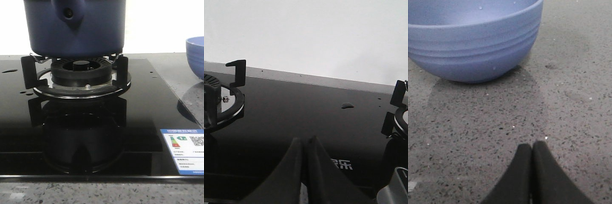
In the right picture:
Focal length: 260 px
The fingertips will meet the lighter blue ridged bowl at [463, 32] after a gripper-frame move of 5.0 centimeters to the left, 4.3 centimeters up and 9.9 centimeters forward.
